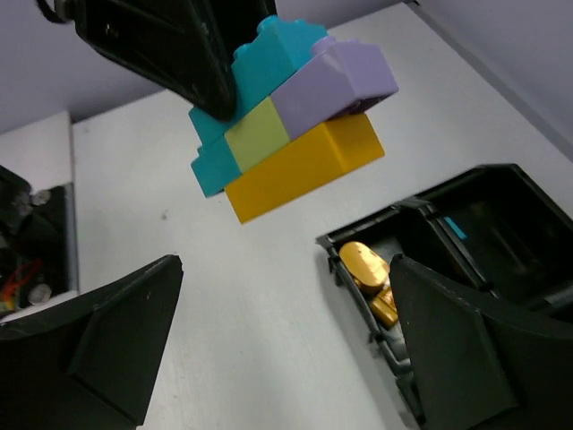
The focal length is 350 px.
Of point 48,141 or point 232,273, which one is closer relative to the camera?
point 232,273

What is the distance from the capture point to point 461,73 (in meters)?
0.586

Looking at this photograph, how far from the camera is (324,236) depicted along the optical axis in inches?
16.85

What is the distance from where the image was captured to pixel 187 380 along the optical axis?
16.09 inches

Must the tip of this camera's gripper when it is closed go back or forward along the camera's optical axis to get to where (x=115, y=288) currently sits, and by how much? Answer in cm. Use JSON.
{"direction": "back", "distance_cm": 4.3}

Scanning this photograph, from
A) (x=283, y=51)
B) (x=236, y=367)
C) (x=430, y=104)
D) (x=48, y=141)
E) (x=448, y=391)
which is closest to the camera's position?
(x=448, y=391)

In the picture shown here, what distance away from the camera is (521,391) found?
6.5cm

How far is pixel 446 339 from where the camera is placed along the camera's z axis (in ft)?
0.314

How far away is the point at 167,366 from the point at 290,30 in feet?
1.349

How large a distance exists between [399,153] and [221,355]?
37.1cm

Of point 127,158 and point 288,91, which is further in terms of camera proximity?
point 127,158

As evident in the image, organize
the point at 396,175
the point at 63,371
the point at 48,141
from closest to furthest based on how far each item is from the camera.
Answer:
the point at 63,371 < the point at 396,175 < the point at 48,141

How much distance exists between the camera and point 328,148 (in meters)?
0.121

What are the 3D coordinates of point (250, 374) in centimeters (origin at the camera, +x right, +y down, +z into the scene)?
(-3.8, 18.5, 40.2)

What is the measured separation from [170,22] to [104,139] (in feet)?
1.876

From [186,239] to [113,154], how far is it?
0.236m

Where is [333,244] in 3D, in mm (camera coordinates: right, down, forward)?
(59, 36, 417)

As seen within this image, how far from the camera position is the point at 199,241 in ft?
1.636

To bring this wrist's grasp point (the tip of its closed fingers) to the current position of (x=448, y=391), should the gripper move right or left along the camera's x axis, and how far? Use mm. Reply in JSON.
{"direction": "right", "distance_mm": 45}

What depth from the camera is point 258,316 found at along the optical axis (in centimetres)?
43.4

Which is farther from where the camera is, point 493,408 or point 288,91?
point 288,91

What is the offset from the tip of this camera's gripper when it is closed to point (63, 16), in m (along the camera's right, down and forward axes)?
(-0.097, -0.107, 0.004)

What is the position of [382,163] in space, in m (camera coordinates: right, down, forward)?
(0.146, -0.074, 0.519)

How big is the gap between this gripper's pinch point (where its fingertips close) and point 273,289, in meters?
0.309

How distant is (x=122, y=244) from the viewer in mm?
515

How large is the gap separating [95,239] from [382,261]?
0.415 meters

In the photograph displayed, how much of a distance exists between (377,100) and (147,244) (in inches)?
17.92
